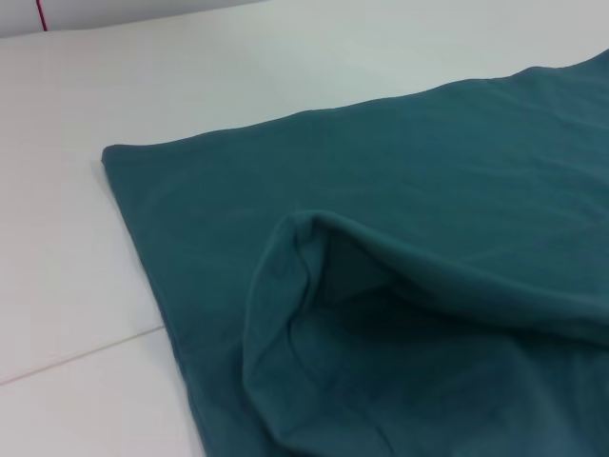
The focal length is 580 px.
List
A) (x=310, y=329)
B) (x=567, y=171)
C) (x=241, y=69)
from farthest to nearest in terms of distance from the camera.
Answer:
(x=241, y=69) > (x=567, y=171) > (x=310, y=329)

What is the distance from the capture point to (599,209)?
0.377 m

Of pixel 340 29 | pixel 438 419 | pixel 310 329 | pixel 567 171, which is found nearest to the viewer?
pixel 438 419

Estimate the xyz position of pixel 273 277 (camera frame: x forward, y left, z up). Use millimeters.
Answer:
(270, 12, -21)

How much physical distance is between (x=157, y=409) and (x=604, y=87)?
18.86 inches

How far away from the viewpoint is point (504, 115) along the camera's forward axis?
49.3cm

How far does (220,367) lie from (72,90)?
413mm

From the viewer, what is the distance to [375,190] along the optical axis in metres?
0.409

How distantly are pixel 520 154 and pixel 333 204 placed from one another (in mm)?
155

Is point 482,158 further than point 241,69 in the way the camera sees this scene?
No

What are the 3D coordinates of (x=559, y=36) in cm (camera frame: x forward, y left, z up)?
(66.2, -29.6, 22.2)

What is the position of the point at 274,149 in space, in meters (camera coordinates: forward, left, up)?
(0.463, 0.019, 0.066)

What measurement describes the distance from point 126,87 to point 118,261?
0.290 meters

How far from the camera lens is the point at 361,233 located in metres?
0.258

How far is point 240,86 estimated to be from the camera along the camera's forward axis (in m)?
0.583

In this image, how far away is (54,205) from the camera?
414 mm

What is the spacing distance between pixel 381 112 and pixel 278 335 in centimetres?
28.4

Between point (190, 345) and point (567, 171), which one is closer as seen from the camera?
point (190, 345)

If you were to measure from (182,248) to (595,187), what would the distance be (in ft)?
0.920

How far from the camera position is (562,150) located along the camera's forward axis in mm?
442

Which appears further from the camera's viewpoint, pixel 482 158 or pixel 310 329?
pixel 482 158

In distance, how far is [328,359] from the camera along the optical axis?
0.930ft

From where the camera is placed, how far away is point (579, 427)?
25.0 cm
